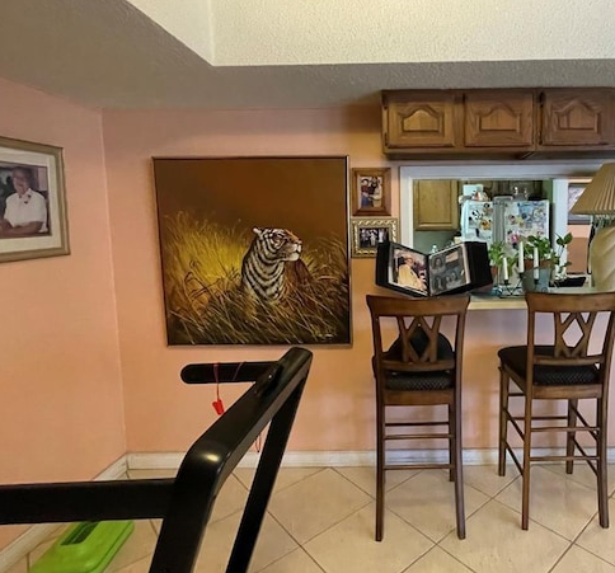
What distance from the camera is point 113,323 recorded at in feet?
8.29

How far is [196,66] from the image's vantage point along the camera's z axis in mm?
1665

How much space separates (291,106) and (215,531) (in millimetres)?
2208

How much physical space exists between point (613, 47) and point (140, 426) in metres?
3.06

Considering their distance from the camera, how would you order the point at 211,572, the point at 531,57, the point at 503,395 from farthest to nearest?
the point at 503,395 > the point at 211,572 > the point at 531,57

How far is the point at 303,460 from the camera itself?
2599 mm

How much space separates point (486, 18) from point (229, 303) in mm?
1847

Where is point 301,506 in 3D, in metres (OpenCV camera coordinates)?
(-0.03, 1.15, 2.26)

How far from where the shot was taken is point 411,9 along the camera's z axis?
1551 millimetres

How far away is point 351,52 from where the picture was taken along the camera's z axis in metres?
1.60

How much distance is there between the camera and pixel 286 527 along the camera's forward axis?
2113mm

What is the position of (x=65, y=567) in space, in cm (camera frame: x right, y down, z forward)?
(-100, 116, 183)

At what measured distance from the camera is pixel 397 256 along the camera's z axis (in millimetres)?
2266

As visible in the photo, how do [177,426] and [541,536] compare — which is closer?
[541,536]

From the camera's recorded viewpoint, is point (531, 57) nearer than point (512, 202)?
Yes

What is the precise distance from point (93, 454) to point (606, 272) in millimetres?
2901

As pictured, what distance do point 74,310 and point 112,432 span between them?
2.63ft

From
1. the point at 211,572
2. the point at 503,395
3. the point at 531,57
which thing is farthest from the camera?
the point at 503,395

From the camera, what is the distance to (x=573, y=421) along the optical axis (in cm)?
228

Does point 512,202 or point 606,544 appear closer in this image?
point 606,544

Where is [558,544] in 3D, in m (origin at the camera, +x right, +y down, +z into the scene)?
(1.13, 1.16, 1.92)

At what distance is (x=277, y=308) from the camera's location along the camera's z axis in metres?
2.42

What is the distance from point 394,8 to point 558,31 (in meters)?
0.65
